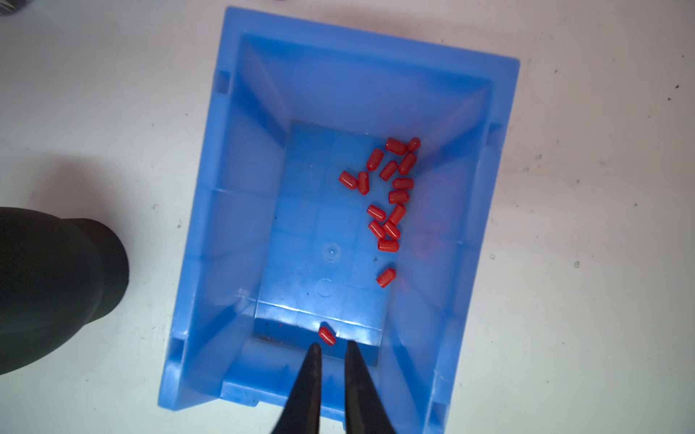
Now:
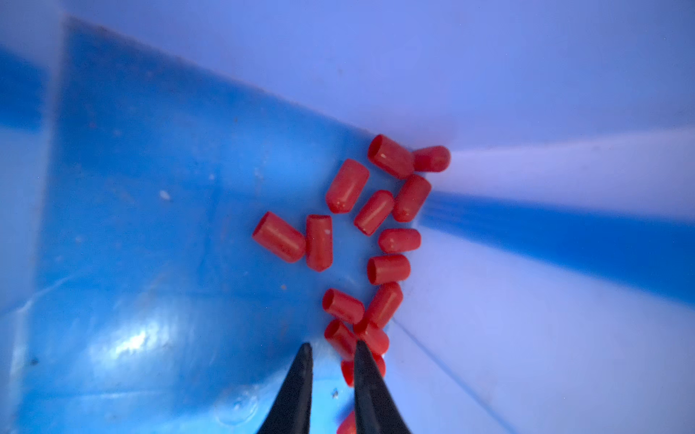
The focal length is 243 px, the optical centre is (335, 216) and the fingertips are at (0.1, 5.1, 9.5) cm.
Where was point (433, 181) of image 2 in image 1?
[416, 153]
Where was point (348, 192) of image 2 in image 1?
[373, 159]
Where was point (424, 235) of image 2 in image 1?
[413, 179]
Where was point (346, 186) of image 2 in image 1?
[372, 157]
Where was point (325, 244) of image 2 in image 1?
[364, 181]
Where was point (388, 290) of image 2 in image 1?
[398, 207]
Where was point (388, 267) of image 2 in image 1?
[395, 193]
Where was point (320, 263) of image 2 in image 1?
[363, 190]
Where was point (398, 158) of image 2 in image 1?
[397, 146]
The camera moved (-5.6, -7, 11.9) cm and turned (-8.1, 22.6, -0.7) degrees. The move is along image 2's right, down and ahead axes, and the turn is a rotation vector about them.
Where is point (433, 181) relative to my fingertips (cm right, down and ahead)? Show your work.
Same point in image 1: (416, 153)
Lens distortion: small
Without the rotation = (416, 153) rotated by (8.1, -22.6, 0.7) degrees = (320, 119)
Parallax in x = 320 - 433 = -113 px
Pixels from centre = 320 - 335 = -15 px
Depth = (focal length × move right - pixels from centre × move ahead) / parallax = (243 × (-5.6) - (-15) × 11.9) / (-113) = (-1360.8 - (-178.5)) / (-113) = -1182.3 / (-113) = 10.5 cm
Right of the camera = (x - centre x) × depth / focal length = (433 - 335) × 10.5 / 243 = 4.2 cm
Down from the camera = (y - centre y) × depth / focal length = (181 - 216) × 10.5 / 243 = -1.5 cm
From the fingertips = (right, down, depth) - fingertips = (4.2, -1.5, 10.5) - (0.1, 5.1, 9.5) = (4.1, -6.6, 1.0) cm
Is that point where the fingertips would close? no
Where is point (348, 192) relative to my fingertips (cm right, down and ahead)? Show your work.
Same point in image 1: (373, 159)
Lens distortion: small, but non-square pixels can throw off triangulation
Depth ≈ 8.8 cm
Right of the camera = (x - centre x) × depth / focal length = (348 - 335) × 8.8 / 243 = 0.5 cm
Down from the camera = (y - centre y) × depth / focal length = (192 - 216) × 8.8 / 243 = -0.9 cm
From the fingertips = (right, down, depth) - fingertips = (0.5, -0.9, 8.8) - (0.1, 5.1, 9.5) = (0.4, -6.0, -0.7) cm
Is that point where the fingertips would close? no
